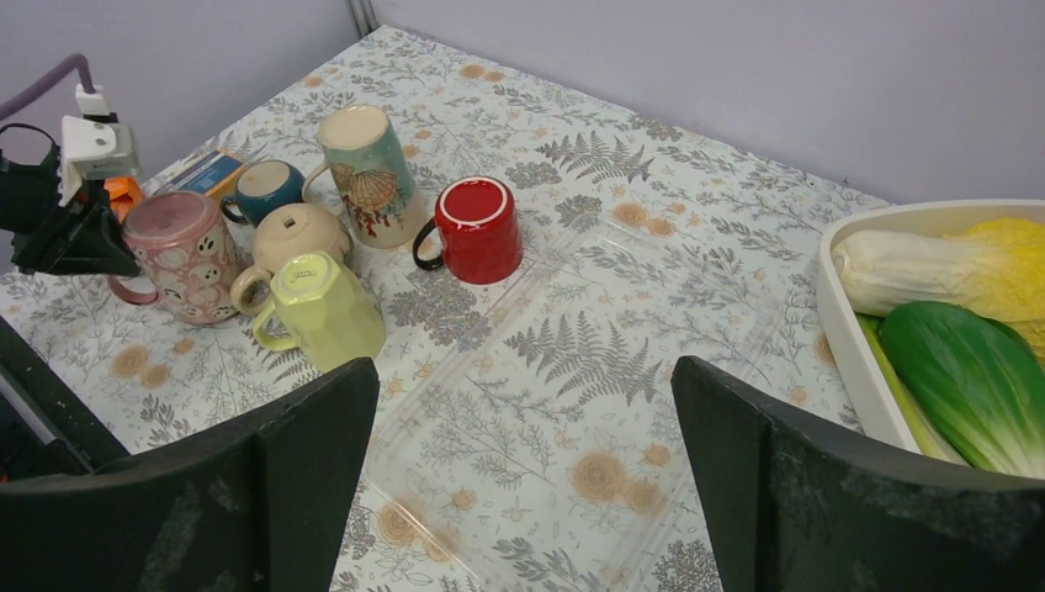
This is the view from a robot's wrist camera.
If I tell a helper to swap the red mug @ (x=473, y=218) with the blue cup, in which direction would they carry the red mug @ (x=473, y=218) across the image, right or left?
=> left
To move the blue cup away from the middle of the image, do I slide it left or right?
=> left
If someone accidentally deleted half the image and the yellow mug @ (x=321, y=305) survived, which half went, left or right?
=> right
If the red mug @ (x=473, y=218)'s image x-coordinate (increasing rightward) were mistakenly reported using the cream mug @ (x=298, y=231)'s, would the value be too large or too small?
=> too small
